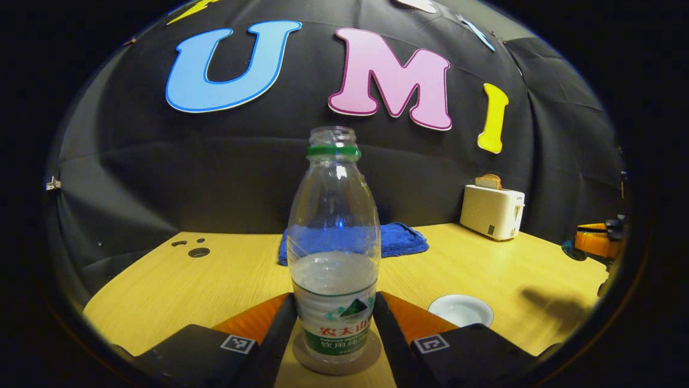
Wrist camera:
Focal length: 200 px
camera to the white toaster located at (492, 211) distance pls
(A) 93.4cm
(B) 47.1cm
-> B
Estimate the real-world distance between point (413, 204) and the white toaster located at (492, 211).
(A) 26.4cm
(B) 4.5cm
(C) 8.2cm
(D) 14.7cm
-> A
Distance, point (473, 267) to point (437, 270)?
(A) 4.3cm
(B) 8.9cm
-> B
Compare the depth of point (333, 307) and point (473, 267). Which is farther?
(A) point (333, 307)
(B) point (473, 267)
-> B
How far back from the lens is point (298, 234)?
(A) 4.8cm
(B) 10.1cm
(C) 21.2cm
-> B
